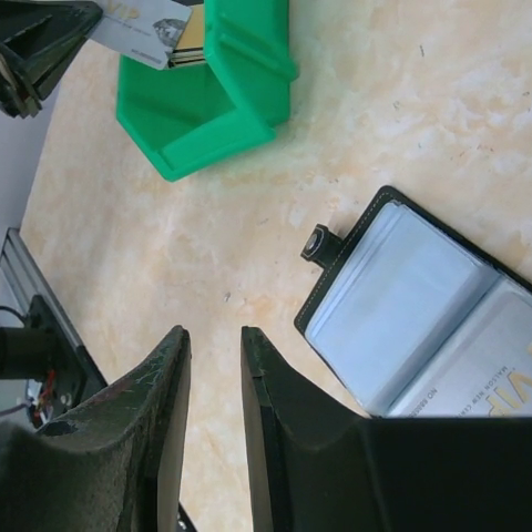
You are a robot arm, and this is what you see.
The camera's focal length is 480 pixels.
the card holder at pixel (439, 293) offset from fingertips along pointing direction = 5.9 cm
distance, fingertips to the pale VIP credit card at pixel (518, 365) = 14.0 cm
